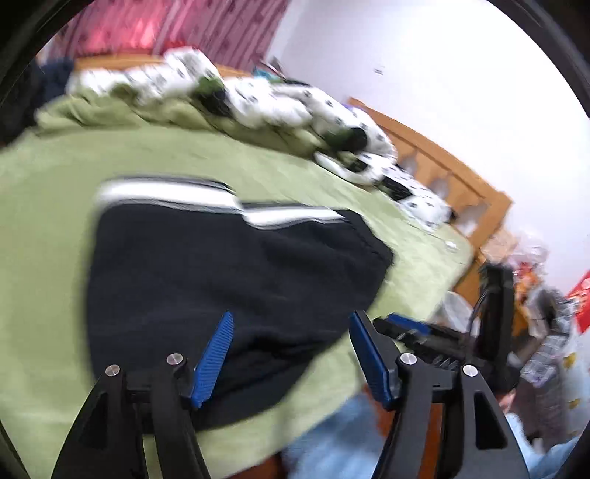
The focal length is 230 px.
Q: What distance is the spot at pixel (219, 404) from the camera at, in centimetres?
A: About 15.6 centimetres.
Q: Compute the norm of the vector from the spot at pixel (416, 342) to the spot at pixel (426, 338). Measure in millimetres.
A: About 10 millimetres.
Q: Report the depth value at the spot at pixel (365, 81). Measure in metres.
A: About 1.309 metres.
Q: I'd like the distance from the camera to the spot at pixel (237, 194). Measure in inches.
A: About 17.4 inches.
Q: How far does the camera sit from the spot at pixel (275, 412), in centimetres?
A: About 17.9 centimetres.
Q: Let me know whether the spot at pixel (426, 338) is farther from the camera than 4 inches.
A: Yes.
